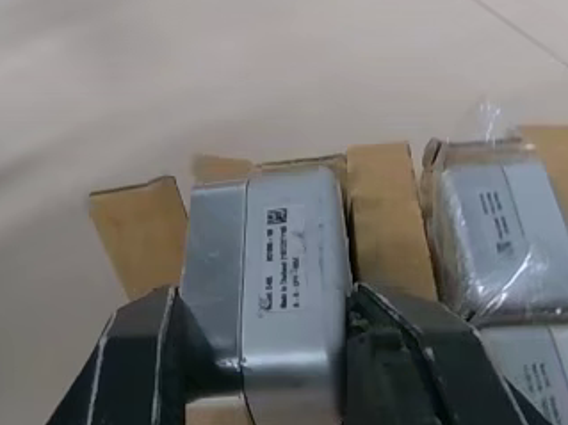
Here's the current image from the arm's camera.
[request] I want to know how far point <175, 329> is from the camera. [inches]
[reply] 3.3in
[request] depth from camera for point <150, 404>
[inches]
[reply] 2.6in
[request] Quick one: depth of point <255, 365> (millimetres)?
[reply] 86mm
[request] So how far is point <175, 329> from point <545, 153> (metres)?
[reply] 0.136m
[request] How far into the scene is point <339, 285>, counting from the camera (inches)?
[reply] 3.8in
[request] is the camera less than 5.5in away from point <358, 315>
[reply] Yes
